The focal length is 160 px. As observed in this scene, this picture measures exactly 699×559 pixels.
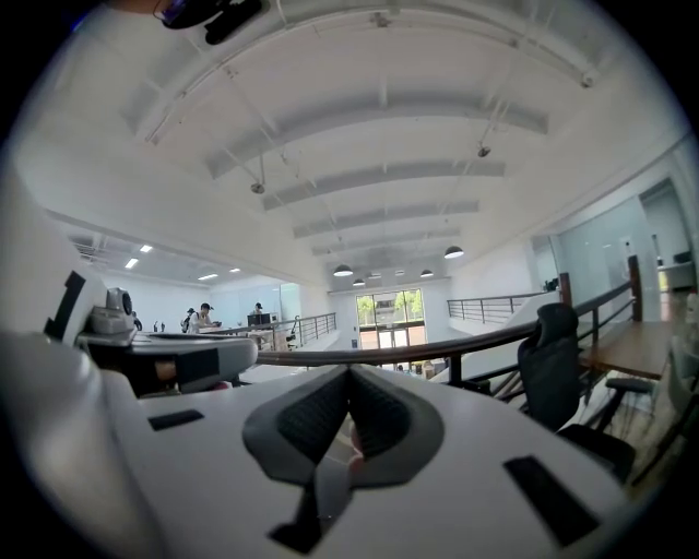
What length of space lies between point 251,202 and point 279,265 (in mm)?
1675

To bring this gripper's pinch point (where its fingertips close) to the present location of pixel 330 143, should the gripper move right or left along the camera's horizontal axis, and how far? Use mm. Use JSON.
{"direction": "left", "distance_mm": 321}

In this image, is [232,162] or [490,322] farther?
[490,322]

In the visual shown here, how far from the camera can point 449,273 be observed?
6352mm

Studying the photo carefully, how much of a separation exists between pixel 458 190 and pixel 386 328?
5.631m

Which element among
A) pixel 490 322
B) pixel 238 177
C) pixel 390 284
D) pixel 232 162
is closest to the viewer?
pixel 232 162

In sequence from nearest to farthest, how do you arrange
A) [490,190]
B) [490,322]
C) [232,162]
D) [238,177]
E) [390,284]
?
[232,162], [238,177], [490,190], [490,322], [390,284]

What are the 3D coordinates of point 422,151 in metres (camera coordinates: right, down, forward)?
(1.300, -2.391, 2.395)

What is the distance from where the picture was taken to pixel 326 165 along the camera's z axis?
8.754ft

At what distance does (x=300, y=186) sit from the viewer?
10.206 feet

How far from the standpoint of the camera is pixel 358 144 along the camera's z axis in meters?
2.259

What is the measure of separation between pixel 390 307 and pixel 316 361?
6394 mm

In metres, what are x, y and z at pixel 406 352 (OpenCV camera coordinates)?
(0.278, 0.348, 0.760)

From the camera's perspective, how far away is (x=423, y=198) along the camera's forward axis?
384.2 cm

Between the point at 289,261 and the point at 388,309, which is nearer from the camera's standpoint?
the point at 289,261

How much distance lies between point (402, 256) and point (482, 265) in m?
3.017

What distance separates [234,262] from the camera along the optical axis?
264.5 cm

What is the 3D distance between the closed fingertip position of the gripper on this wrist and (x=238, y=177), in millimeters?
3549

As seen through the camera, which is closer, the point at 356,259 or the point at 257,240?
the point at 257,240

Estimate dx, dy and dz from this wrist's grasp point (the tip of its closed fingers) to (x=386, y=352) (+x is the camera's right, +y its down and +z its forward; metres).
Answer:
(0.185, 0.300, 0.677)

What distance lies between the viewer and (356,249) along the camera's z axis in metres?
5.969

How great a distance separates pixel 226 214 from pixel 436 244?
21.316 feet

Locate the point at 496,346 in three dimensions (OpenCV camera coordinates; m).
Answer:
(0.767, 0.340, 0.667)

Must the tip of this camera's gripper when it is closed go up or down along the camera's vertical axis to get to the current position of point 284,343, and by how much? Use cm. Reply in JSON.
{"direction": "down", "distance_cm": 165.8}

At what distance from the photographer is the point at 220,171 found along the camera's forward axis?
1.969 metres

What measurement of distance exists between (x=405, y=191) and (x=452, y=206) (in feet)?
5.439

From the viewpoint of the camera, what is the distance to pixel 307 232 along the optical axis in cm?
480.1
